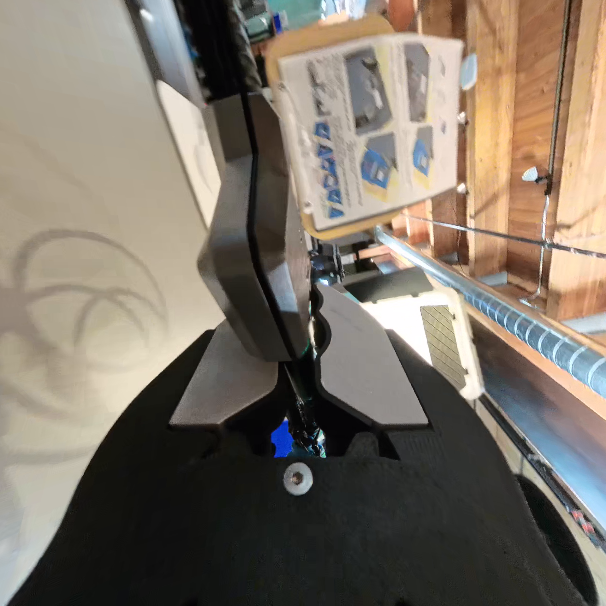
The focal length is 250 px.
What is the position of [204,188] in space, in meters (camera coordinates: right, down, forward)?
(-0.162, -0.187, 0.417)

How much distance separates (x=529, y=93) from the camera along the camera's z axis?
2.41m

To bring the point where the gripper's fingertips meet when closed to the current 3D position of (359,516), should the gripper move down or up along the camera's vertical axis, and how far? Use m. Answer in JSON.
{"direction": "down", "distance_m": 0.046}

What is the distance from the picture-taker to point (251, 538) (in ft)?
0.14

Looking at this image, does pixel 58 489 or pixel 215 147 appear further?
pixel 58 489

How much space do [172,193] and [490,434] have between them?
38.8 centimetres

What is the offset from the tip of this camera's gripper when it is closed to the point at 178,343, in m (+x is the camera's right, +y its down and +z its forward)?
(-0.138, 0.053, 0.139)

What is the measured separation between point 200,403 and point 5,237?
0.595 ft

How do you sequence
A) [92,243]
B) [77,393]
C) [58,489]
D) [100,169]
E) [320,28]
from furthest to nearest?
[320,28], [100,169], [92,243], [77,393], [58,489]

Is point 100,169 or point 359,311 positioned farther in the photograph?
point 100,169

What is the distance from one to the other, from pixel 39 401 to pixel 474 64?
3.75m

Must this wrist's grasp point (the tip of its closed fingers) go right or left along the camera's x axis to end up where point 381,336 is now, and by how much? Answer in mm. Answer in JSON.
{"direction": "right", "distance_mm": 29}

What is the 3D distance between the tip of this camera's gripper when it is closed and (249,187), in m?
0.09

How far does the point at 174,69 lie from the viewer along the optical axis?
1.344 ft

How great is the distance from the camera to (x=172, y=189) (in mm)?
334

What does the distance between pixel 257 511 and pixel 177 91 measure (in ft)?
1.82

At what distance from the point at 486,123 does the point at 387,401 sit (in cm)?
376.7

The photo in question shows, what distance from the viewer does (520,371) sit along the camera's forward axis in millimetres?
2307

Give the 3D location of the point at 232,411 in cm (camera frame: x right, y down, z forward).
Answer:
(-1.8, 2.8, 6.6)

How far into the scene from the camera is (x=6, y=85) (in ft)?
0.54

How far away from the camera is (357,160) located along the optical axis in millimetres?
487

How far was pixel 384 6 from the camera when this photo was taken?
4.07 m

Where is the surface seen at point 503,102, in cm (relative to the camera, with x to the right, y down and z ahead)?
(205.0, -204.6, 259.8)

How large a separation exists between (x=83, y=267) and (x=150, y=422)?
19.2 centimetres

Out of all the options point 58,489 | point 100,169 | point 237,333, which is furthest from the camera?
point 100,169

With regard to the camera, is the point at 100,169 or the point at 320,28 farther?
the point at 320,28

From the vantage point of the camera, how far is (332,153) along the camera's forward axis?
477 mm
